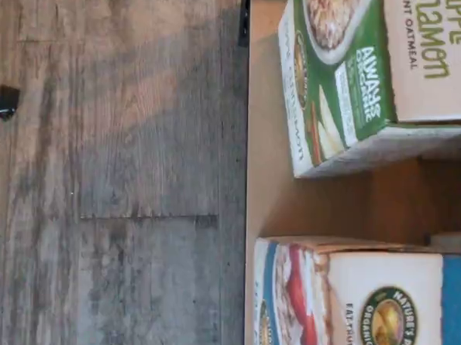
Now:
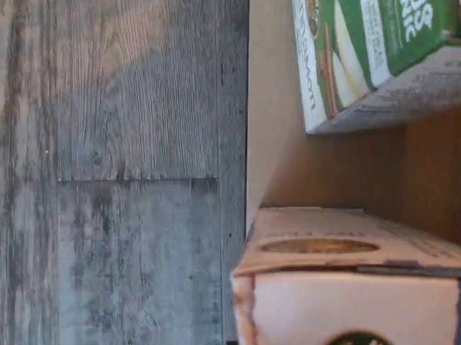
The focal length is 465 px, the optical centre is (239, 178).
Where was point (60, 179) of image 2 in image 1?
[82, 217]
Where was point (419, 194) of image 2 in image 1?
[383, 227]
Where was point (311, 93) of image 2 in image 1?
[300, 147]
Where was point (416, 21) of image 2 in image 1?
[371, 112]
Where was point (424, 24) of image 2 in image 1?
[375, 114]
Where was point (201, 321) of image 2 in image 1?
[203, 340]
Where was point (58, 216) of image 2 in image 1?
[79, 249]
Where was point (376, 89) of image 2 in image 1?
[349, 147]
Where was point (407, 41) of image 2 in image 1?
[367, 122]
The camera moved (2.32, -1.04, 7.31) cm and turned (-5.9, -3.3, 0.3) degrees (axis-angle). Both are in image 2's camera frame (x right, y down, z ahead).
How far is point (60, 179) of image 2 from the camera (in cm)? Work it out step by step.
In image 1: (82, 217)
Lens distortion: small
Corrected for the turn = (82, 217) rotated by (5.9, 3.3, -0.3) degrees = (112, 169)
Parallax in x = 112 − 60 = 52 px
Pixels from centre = 112 − 239 = -127 px
Depth = (focal length × move right − pixels from centre × move ahead) / parallax = (465 × 2.32 − (-127) × 7.31) / 52 = (1078.8 − (-928.37)) / 52 = 2007.17 / 52 = 38.6 cm
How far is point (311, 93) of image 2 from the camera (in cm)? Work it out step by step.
In image 1: (300, 147)
Lens distortion: small
Corrected for the turn = (300, 147) rotated by (5.9, 3.3, -0.3) degrees = (328, 97)
Parallax in x = 328 − 311 = 17 px
Pixels from centre = 328 − 239 = 89 px
Depth = (focal length × move right − pixels from centre × move ahead) / parallax = (465 × 2.32 − 89 × 7.31) / 17 = (1078.8 − 650.59) / 17 = 428.21 / 17 = 25.2 cm
